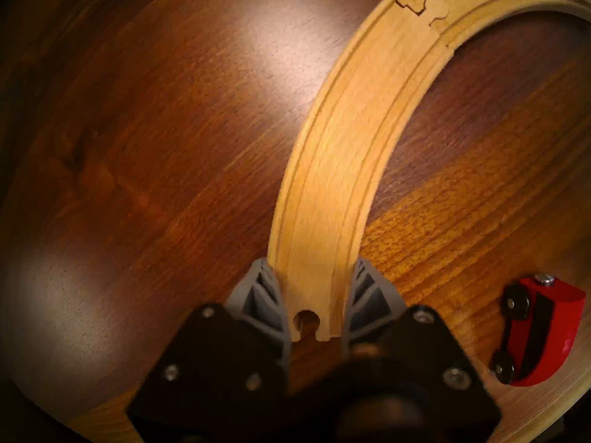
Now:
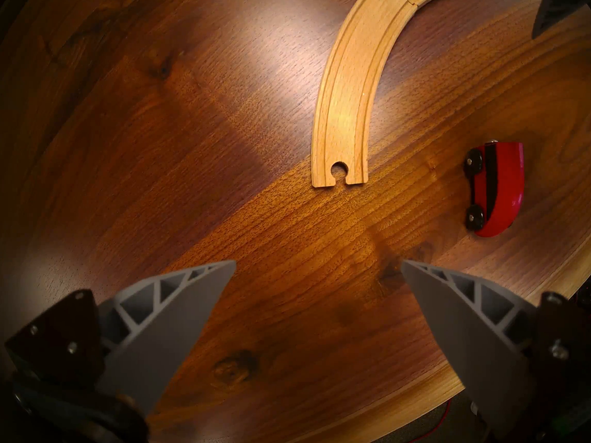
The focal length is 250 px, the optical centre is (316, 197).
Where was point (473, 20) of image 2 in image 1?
[534, 72]
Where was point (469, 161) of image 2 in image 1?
[511, 303]
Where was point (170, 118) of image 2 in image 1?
[90, 228]
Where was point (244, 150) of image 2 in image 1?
[185, 282]
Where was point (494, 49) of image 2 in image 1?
[559, 119]
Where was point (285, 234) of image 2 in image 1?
hidden
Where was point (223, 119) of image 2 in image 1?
[154, 236]
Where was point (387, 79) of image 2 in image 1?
[400, 177]
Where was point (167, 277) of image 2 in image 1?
on the gripper
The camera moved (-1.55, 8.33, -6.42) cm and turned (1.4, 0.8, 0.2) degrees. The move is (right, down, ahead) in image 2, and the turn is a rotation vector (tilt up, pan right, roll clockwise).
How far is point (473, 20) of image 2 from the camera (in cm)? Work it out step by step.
Same point in image 1: (534, 72)
Lens distortion: too large to triangulate
Depth: about 18.0 cm
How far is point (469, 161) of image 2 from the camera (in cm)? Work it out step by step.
Same point in image 1: (511, 303)
Lens distortion: too large to triangulate
Depth: about 17.8 cm
